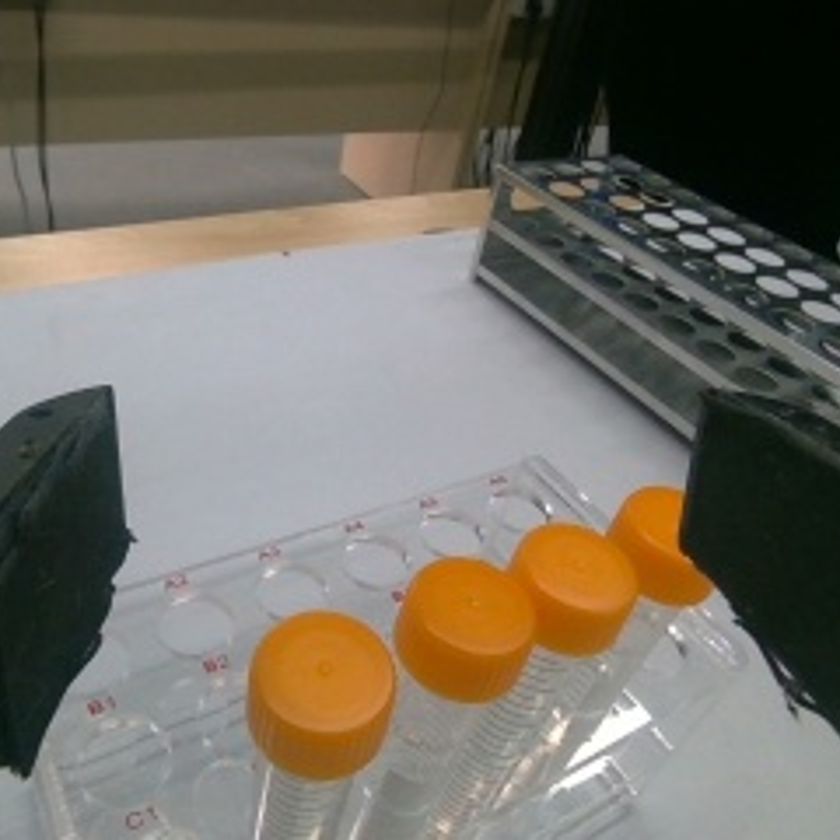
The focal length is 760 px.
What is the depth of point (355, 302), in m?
0.432
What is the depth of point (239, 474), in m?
0.311
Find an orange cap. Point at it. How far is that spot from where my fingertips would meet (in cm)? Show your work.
Where the fingertips would meet: pixel (392, 433), depth: about 11.2 cm
Orange cap: pixel (467, 621), depth: about 11.5 cm
Forward = object depth - fingertip depth = 11.5 - 11.2 = 0.3 cm
Right of the fingertips: about 1.2 cm
Down from the fingertips: about 2.9 cm
Distance = sqrt(forward^2 + right^2 + down^2) = sqrt(0.3^2 + 1.2^2 + 2.9^2) = 3.2 cm
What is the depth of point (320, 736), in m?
0.099
